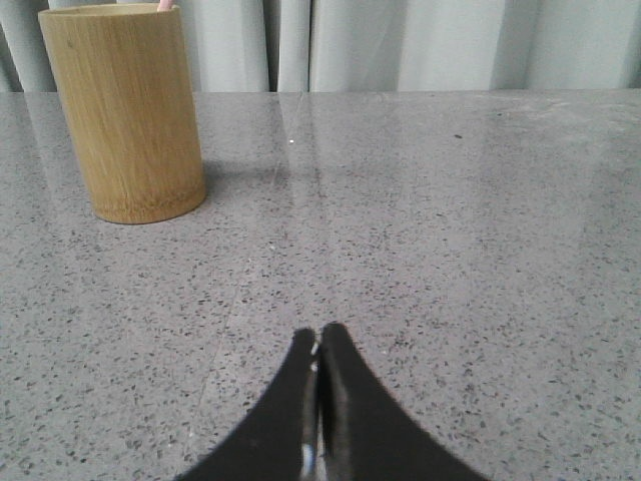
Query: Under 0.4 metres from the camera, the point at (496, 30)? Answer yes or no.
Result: No
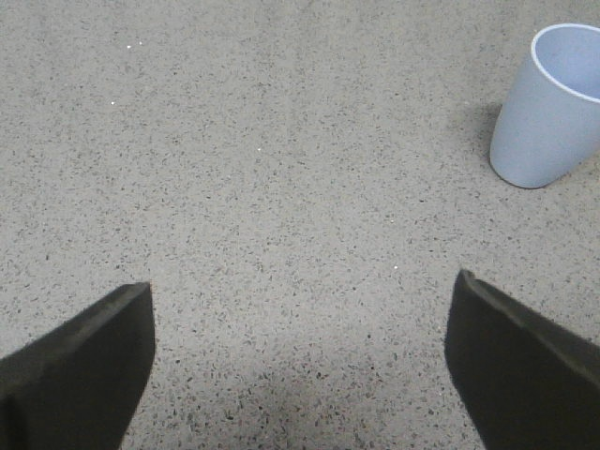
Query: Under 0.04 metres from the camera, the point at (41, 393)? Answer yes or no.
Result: No
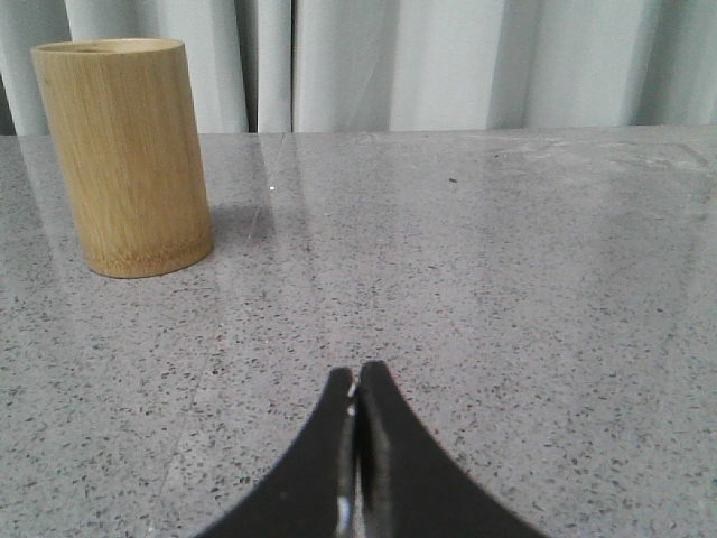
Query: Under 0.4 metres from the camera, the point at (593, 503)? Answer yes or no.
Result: Yes
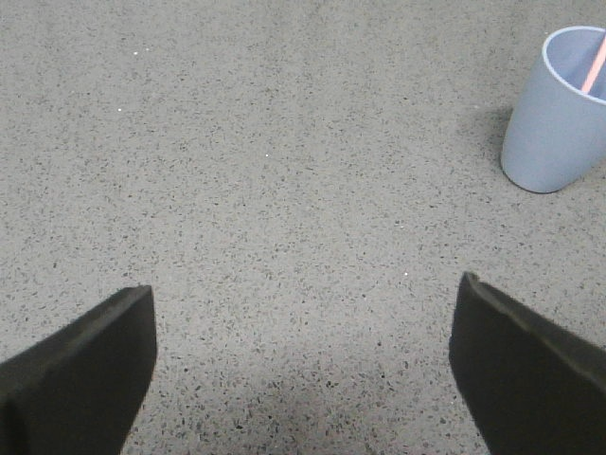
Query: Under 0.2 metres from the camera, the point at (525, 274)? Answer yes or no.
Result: No
